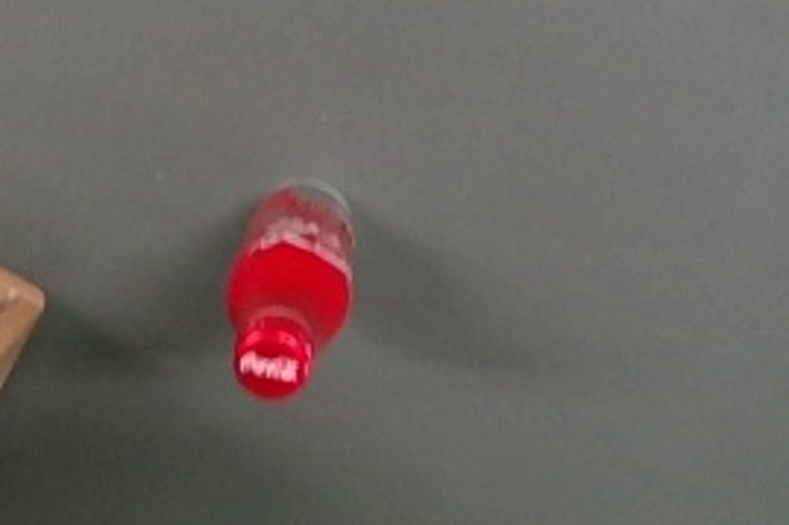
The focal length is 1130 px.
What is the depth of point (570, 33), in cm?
55.7
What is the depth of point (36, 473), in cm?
60.0
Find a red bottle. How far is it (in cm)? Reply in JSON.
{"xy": [291, 274], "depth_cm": 44.4}
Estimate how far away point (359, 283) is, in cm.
58.2
